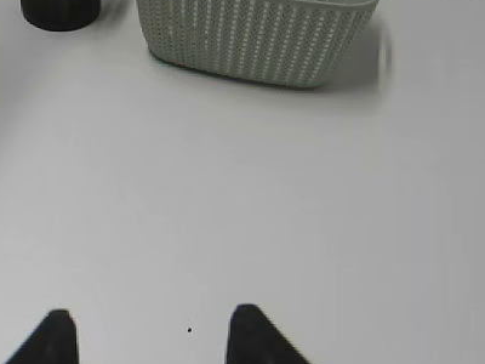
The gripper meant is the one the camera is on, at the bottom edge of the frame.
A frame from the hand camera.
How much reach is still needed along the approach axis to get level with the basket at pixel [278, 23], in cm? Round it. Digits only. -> 38
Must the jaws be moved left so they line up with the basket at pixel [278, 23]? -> No.
